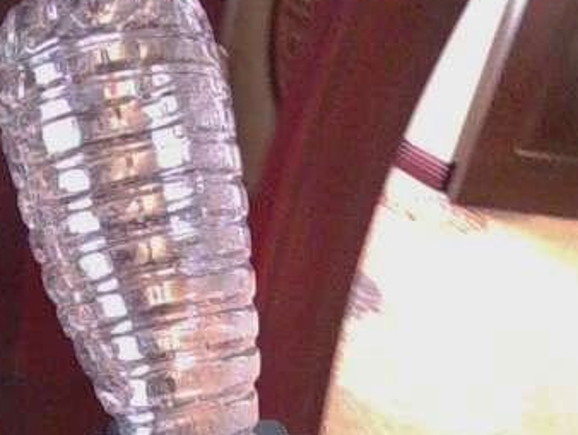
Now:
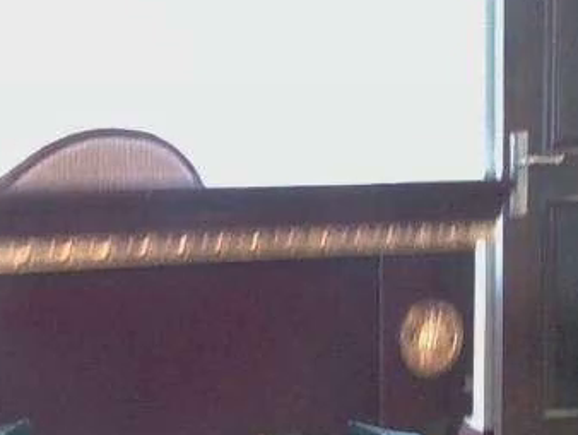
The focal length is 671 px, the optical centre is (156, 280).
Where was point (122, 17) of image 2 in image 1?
out of view
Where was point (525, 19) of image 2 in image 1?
out of view
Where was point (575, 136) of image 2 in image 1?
out of view
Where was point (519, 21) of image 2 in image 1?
out of view
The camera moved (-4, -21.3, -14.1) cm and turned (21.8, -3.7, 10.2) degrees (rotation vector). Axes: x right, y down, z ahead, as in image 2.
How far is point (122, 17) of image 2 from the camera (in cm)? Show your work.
Same point in image 1: out of view, so can't triangulate
Depth ≈ 167.0 cm
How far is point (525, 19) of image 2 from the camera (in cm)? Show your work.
Same point in image 1: out of view, so can't triangulate
Depth ≈ 168.0 cm
